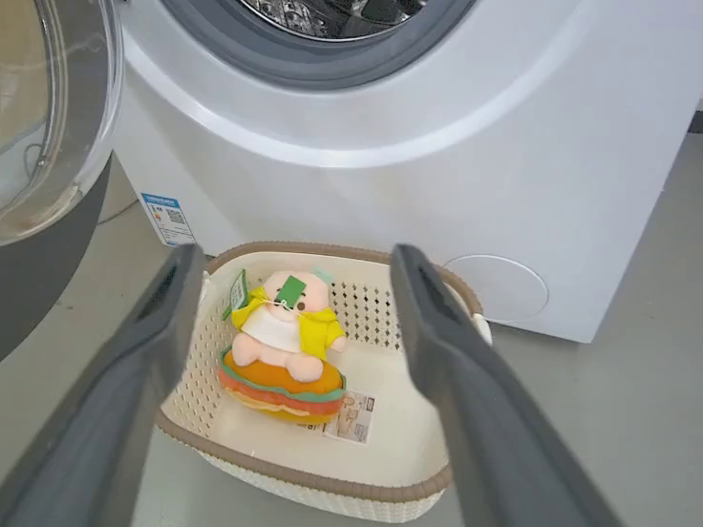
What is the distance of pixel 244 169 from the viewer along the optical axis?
0.53 m

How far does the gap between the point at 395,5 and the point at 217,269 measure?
20.13 inches

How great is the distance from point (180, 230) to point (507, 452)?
67.2cm

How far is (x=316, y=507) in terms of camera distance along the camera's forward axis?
1.542 feet

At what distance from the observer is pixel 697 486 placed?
19.22 inches

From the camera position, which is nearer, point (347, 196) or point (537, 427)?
point (537, 427)

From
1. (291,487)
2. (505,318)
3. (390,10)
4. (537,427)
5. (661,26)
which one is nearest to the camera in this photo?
(537,427)

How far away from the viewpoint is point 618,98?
1.162 feet

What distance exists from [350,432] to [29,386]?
0.45m

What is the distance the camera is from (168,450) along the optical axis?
53.2 cm

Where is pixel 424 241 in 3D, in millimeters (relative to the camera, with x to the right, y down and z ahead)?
(76, -26, 519)

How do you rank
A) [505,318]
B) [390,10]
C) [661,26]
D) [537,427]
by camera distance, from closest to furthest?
1. [537,427]
2. [661,26]
3. [505,318]
4. [390,10]

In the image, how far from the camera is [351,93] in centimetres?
43.9

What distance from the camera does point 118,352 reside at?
0.248ft

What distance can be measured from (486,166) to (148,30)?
368 mm

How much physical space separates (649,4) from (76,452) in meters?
0.38

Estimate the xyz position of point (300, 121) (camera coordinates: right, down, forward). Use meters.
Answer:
(-0.054, -0.149, 0.479)

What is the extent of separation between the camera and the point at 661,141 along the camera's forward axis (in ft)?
1.21

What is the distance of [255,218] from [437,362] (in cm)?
52.9

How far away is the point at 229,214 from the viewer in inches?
23.82

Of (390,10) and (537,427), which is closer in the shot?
(537,427)

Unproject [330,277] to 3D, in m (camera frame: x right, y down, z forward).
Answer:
(-0.024, 0.014, 0.518)

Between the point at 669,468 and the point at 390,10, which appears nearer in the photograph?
the point at 669,468
